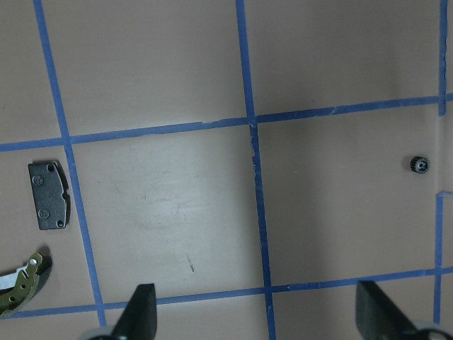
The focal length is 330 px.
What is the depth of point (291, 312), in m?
0.474
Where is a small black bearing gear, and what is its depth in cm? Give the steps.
Position in the image: (419, 163)
Endpoints: (410, 161), (428, 167)
Size in pixels = √((428 − 410)² + (167 − 161)²) = 19 px
Real size ≈ 2.4 cm
Distance from the camera = focal length × real size / size in pixels = 330 × 2.4 / 19 = 41.7 cm
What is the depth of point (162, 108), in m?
0.415
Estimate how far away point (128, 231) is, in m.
0.447
